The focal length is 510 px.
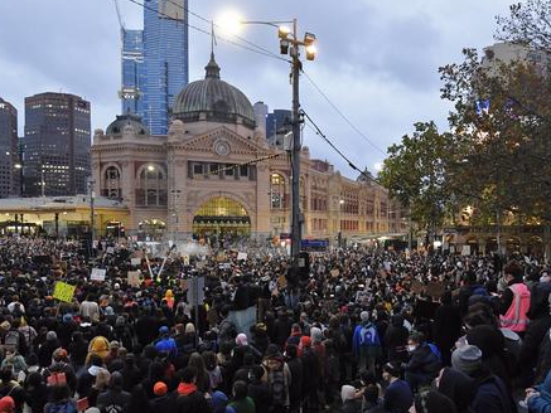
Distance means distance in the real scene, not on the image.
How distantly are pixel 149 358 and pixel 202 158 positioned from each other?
7094 cm

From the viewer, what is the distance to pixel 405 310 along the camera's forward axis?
1195 centimetres

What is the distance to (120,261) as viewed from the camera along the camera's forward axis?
29.2m

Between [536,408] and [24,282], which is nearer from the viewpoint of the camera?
[536,408]

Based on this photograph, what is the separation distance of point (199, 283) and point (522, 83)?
451 inches

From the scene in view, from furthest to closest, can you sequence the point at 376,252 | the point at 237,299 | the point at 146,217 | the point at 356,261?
1. the point at 146,217
2. the point at 376,252
3. the point at 356,261
4. the point at 237,299

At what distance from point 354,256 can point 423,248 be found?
61.6 ft

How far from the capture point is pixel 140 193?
78800 mm

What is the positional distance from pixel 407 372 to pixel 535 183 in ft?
29.2

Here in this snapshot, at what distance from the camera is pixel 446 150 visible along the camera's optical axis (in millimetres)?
17713

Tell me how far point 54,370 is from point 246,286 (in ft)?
20.9

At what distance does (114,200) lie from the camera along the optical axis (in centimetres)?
7835

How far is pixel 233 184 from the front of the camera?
79783 mm

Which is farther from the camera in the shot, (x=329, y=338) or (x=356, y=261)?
(x=356, y=261)

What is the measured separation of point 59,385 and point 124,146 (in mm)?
74635

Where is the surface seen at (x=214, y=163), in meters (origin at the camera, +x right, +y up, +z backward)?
(-9.09, 6.60, -78.79)

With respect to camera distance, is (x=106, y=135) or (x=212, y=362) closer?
(x=212, y=362)

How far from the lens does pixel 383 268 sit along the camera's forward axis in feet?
76.7

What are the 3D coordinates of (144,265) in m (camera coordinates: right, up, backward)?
(-7.17, -3.23, -28.90)

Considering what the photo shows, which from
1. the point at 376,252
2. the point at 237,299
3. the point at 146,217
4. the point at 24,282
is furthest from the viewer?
the point at 146,217

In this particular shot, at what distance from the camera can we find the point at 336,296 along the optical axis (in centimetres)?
1515

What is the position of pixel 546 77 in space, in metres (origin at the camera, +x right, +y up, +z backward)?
(7.99, 3.81, -14.54)

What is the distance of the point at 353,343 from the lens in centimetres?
1037
